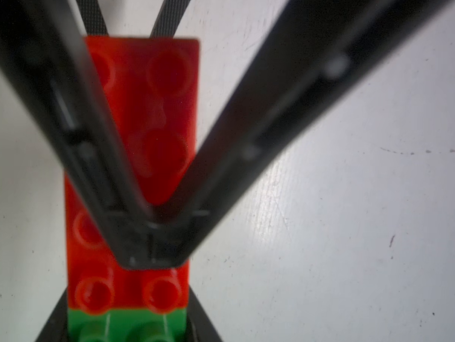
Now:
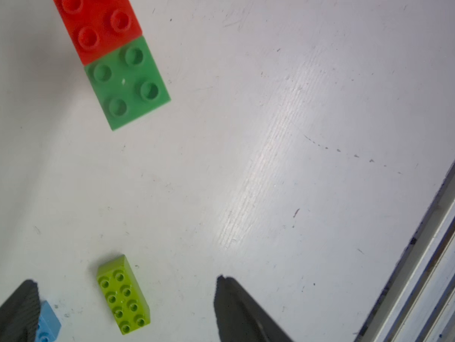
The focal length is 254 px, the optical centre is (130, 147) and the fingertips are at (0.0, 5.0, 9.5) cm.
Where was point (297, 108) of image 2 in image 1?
[362, 119]
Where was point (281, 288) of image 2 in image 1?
[394, 330]
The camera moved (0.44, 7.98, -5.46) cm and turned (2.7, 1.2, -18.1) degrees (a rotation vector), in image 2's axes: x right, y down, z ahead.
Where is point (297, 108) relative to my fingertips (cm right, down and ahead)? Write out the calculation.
In image 1: (362, 119)
Lens distortion: small
With the camera's turn undone = (362, 119) rotated by (-2.7, -1.2, 18.1) degrees = (349, 203)
Parallax in y = 203 - 108 = 95 px
Pixels from centre = 203 - 147 = 56 px
Depth = (focal length * move down - pixels from centre * move ahead) / parallax = (254 * 7.98 - 56 * (-5.46)) / 95 = (2026.92 - (-305.76)) / 95 = 2332.68 / 95 = 24.6 cm
Right of the camera ≈ 16.2 cm
Down from the camera ≈ -3.6 cm
Offset = (right, down, depth) - fingertips = (16.2, -3.6, 24.6) - (0.0, 5.0, 9.5) = (16.2, -8.6, 15.1) cm
Between the fingers? no
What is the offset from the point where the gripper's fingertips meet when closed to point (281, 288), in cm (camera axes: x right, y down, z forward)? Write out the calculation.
In image 1: (394, 330)
Lens distortion: small
With the camera's turn undone = (394, 330) rotated by (-2.7, -1.2, 18.1) degrees = (322, 420)
Parallax in y = 420 - 288 = 132 px
Pixels from centre = 420 - 147 = 273 px
Depth = (focal length * move down - pixels from centre * move ahead) / parallax = (254 * 7.98 - 273 * (-5.46)) / 132 = (2026.92 - (-1490.58)) / 132 = 3517.5 / 132 = 26.6 cm
Right of the camera ≈ 15.8 cm
Down from the camera ≈ 13.8 cm
Offset = (right, down, depth) - fingertips = (15.8, 13.8, 26.6) - (0.0, 5.0, 9.5) = (15.8, 8.8, 17.1) cm
Between the fingers? no
